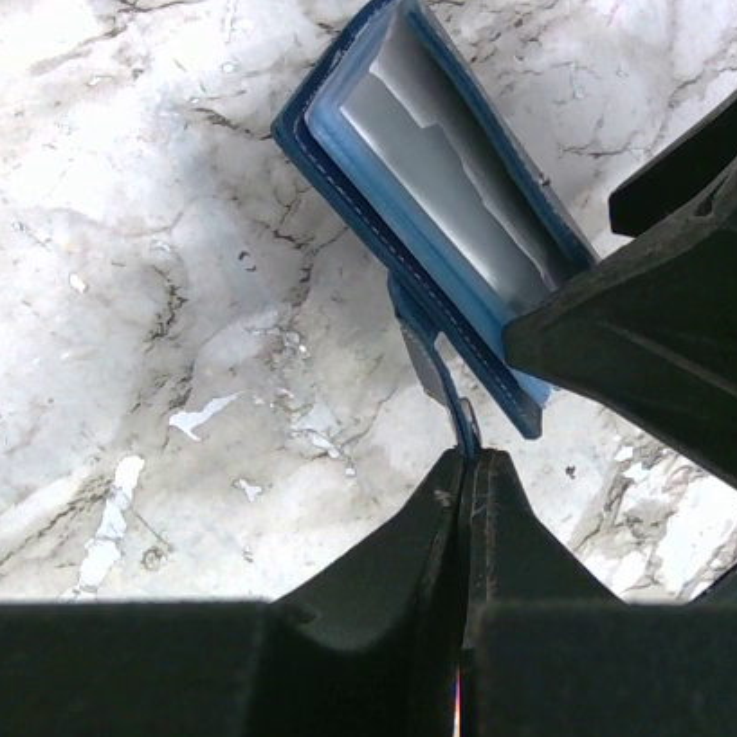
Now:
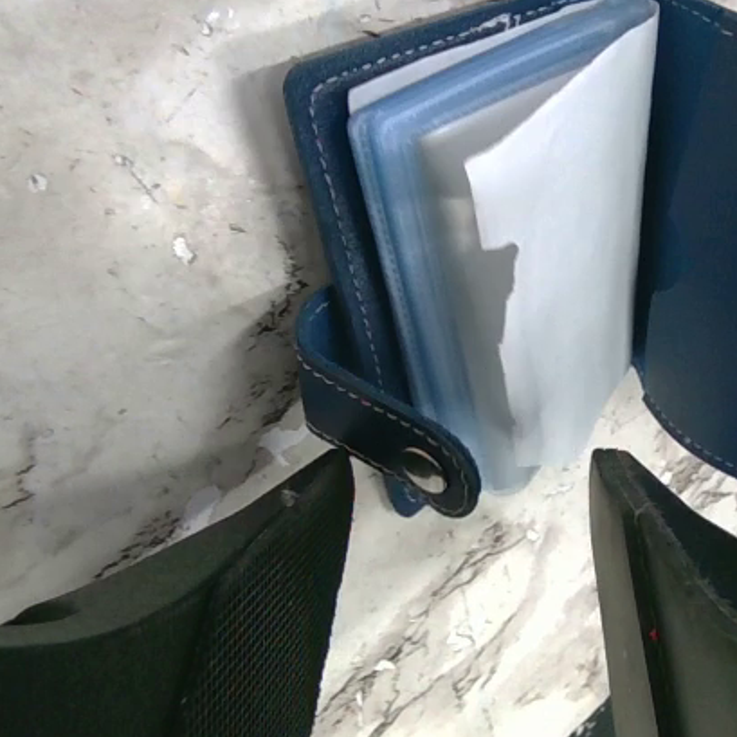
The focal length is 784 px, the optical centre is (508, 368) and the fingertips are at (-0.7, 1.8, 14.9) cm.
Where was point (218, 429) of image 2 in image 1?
[132, 412]
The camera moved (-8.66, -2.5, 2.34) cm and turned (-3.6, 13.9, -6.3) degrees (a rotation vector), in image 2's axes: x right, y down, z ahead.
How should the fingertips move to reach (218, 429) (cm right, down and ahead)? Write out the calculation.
Match in image 1: (132, 412)
Lens distortion: small
Without the rotation = (132, 412) rotated by (3.6, -13.9, 6.3) degrees = (-139, 306)
Shift in x = -139 - 218 = -357 px
Pixels from centre = -139 - 508 = -647 px
Depth = (focal length * move right - pixels from centre * move ahead) / shift = (784 * (-8.66) - (-647) * 2.34) / (-357) = (-6789.44 - (-1513.98)) / (-357) = -5275.46 / (-357) = 14.8 cm
Right of the camera = (x - centre x) * depth / focal length = (218 - 508) * 14.8 / 784 = -5.5 cm
Down from the camera = (y - centre y) * depth / focal length = (429 - 368) * 14.8 / 784 = 1.2 cm
From the fingertips = (right, down, depth) - fingertips = (-5.5, 1.2, 14.8) - (-0.7, 1.8, 14.9) = (-4.8, -0.6, -0.1) cm
Between the fingers? maybe
